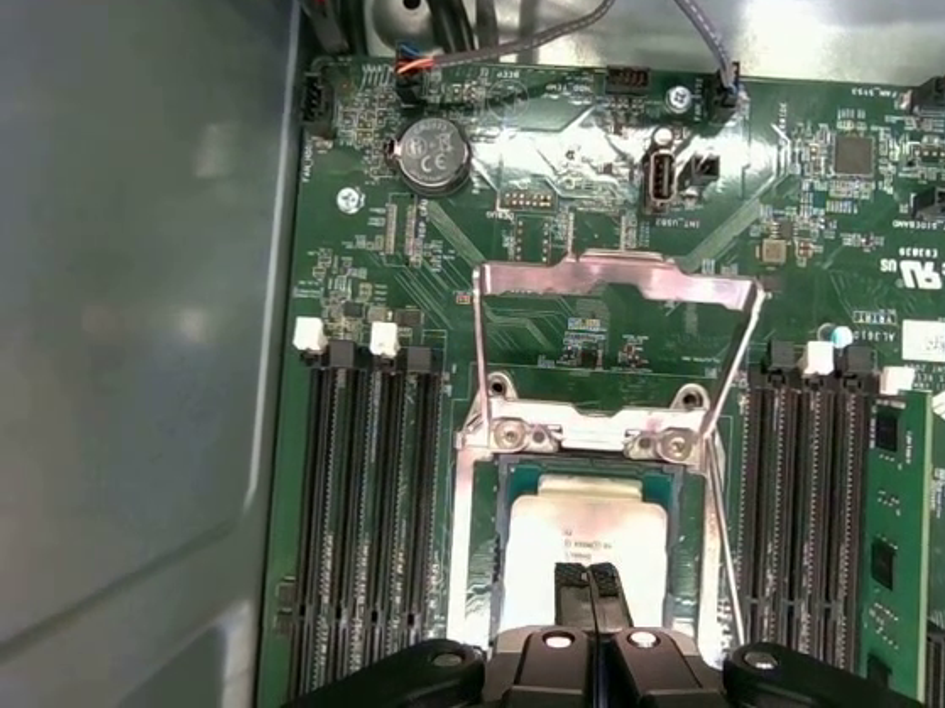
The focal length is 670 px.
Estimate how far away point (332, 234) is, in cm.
19.6
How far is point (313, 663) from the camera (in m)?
0.186
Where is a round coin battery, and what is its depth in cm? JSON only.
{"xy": [433, 152], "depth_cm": 19.1}
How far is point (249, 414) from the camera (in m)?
0.181
